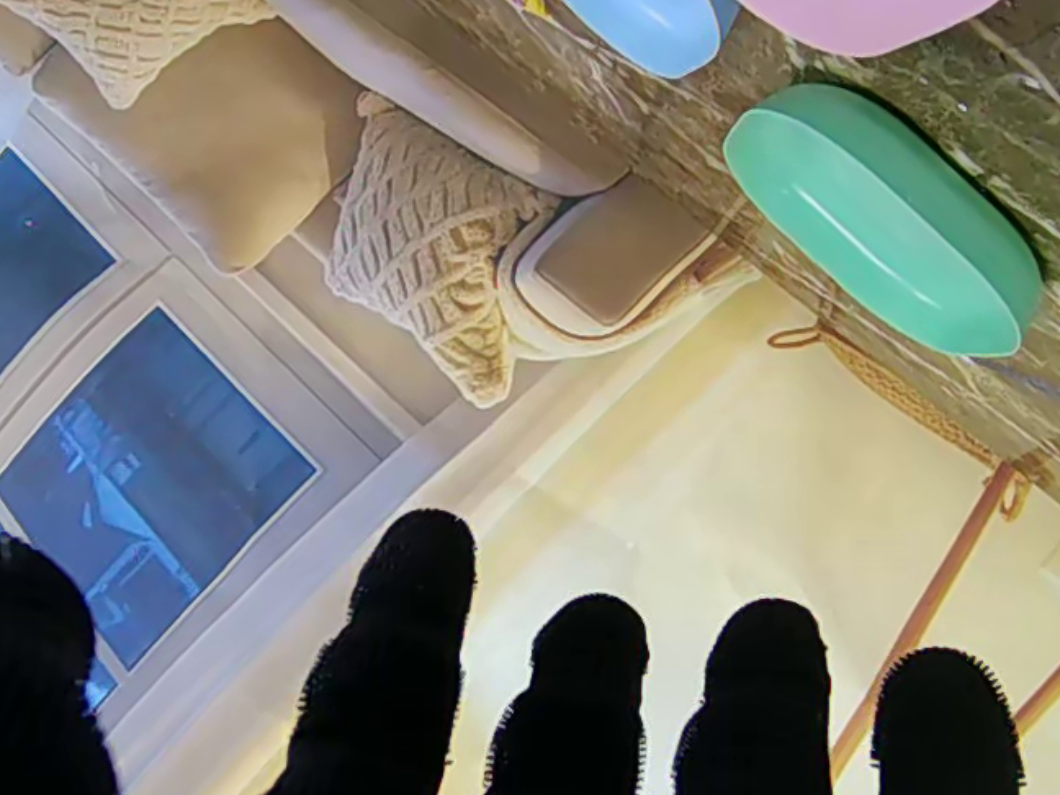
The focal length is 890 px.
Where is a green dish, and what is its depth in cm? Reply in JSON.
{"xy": [861, 193], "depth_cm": 31.1}
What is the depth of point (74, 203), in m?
0.814
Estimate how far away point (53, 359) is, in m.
0.774
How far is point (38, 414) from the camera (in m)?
0.762
